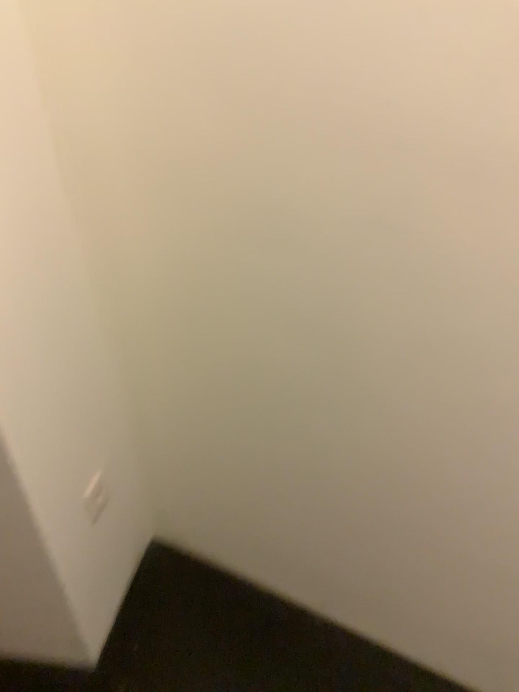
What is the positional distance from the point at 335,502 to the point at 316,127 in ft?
2.41

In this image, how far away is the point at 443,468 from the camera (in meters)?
0.99

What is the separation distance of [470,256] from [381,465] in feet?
1.47

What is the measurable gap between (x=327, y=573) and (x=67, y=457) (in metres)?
0.63

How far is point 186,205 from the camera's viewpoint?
1020 millimetres

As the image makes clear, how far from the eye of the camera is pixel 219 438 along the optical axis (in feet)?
4.25

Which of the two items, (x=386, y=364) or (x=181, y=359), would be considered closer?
(x=386, y=364)

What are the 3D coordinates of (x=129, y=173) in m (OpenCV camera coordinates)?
(-0.23, -0.30, 1.05)

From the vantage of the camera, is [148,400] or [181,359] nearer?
[181,359]

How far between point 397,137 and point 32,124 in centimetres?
66

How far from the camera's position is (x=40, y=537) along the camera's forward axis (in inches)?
44.8

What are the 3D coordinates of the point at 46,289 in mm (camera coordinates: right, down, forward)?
(-403, -94, 1106)

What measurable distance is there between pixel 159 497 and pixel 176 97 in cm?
104

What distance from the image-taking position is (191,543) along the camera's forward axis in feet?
5.18

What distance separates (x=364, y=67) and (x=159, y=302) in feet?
2.02

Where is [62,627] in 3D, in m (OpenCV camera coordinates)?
(-0.43, 0.64, 1.29)

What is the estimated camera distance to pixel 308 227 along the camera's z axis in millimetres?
908

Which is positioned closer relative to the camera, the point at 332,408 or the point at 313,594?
the point at 332,408

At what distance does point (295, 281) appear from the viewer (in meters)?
0.97

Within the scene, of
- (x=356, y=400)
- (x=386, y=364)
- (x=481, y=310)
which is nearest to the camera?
(x=481, y=310)

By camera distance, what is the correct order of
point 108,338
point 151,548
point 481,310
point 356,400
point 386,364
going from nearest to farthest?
1. point 481,310
2. point 386,364
3. point 356,400
4. point 108,338
5. point 151,548

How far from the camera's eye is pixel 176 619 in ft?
4.77

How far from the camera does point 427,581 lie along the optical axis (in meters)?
1.15
